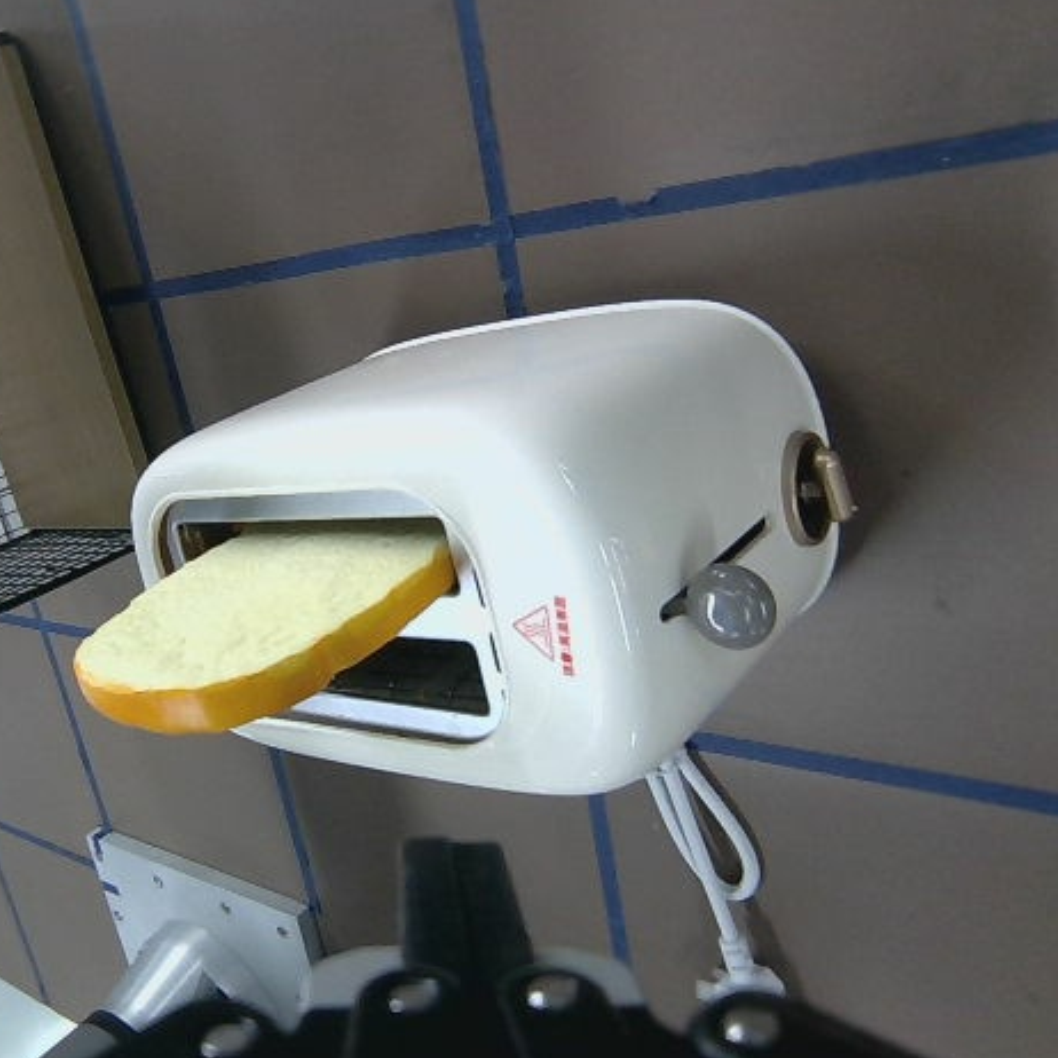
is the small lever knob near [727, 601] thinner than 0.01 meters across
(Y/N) N
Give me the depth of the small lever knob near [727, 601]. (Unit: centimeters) 28.9 centimeters
